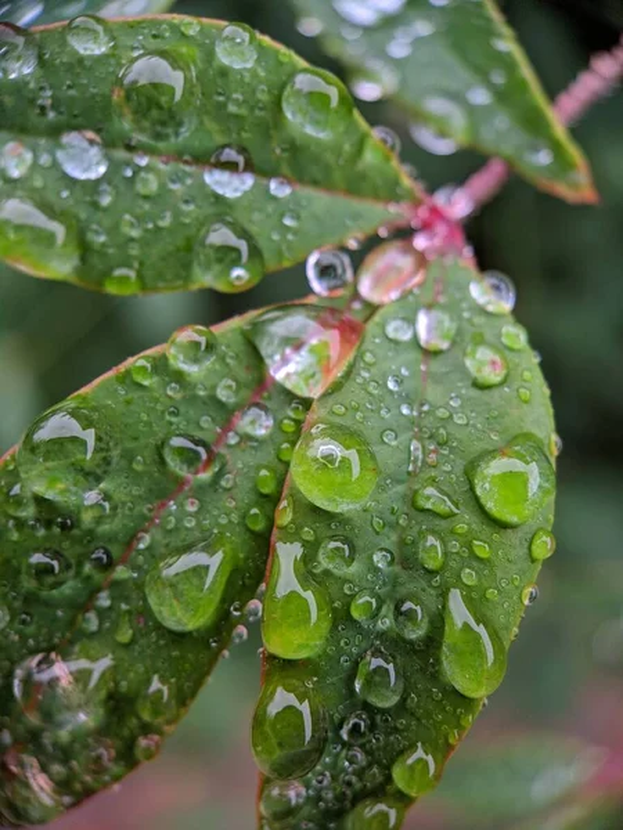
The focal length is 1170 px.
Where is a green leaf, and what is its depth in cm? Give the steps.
Pixel: (403, 556)
Edges: (328, 826), (478, 278)
Size in pixels = √((478 - 328)² + (826 - 278)²) = 568 px
Actual size ≈ 3.9 cm
Distance = focal length × actual size / size in pixels = 1170 × 3.9 / 568 = 8.0 cm
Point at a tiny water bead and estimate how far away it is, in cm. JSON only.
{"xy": [294, 607], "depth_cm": 7.8}
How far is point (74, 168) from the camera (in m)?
0.085
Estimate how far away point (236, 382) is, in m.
0.088
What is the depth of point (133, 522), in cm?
8.4
